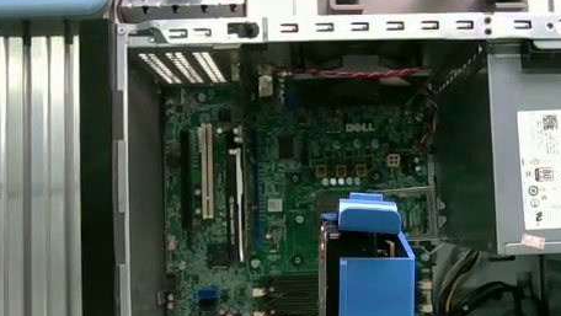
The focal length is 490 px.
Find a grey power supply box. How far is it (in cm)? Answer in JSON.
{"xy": [523, 164], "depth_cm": 31.8}
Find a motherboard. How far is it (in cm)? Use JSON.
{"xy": [261, 158], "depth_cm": 45.2}
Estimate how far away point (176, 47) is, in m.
0.314
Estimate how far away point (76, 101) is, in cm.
46.3
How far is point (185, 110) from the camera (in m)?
0.450
